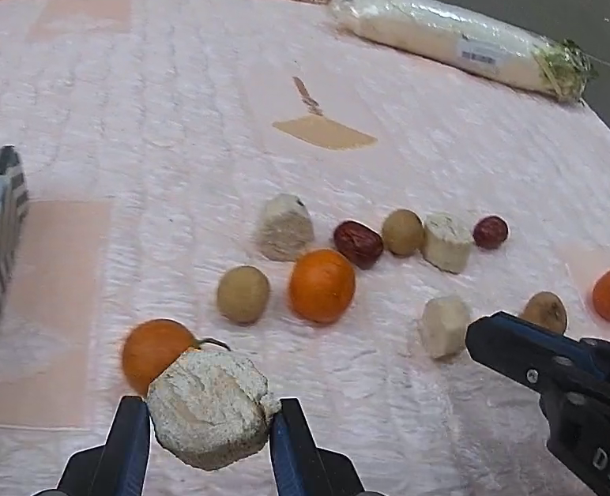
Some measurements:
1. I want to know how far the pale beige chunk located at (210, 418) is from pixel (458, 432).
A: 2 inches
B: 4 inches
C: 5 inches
C
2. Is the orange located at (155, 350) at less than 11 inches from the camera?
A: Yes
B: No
A
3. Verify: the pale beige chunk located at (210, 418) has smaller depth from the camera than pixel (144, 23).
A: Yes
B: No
A
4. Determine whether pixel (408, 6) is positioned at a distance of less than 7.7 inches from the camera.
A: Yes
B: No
B
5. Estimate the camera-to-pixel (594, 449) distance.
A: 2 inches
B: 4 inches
B
